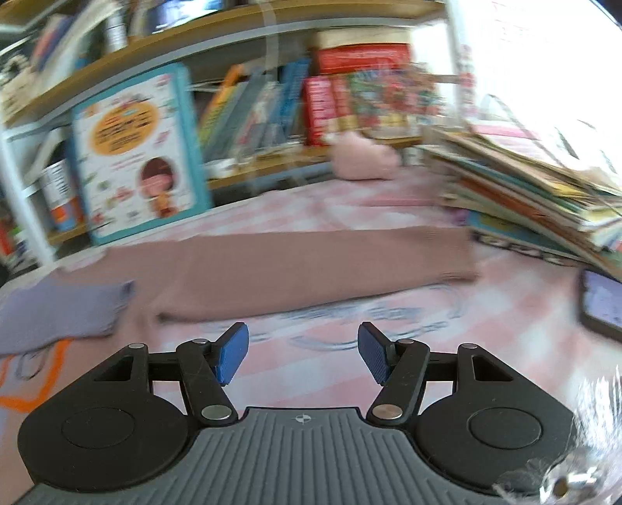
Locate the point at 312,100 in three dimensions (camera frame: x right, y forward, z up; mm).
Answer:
(23, 487, 297)

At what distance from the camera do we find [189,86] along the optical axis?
0.425 metres

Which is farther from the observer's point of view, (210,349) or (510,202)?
(510,202)

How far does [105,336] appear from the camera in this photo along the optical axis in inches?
8.72

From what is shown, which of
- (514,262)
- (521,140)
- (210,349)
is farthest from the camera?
(521,140)

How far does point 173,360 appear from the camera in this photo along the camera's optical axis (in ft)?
0.267

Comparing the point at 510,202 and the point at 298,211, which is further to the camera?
the point at 298,211

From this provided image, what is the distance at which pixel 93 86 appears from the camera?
0.408 metres

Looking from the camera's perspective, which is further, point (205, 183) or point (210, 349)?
point (205, 183)

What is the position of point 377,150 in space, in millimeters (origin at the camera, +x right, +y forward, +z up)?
(120, 421, 169)

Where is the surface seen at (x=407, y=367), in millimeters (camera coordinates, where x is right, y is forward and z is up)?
(30, 74, -31)

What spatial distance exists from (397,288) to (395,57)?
509mm

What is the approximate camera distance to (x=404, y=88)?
0.454 meters

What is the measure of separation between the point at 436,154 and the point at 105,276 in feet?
1.479

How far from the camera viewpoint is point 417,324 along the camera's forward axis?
7.49 inches

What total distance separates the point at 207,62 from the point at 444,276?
60.2cm

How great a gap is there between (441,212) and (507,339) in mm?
195

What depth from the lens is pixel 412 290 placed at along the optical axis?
8.70 inches

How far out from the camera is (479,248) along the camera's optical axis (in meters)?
0.247

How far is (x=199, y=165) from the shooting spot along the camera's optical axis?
44.7 cm

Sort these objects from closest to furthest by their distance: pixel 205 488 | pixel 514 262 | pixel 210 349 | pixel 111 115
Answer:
1. pixel 205 488
2. pixel 210 349
3. pixel 514 262
4. pixel 111 115

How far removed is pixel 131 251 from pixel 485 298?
419 mm

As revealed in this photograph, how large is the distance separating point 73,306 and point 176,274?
154 mm
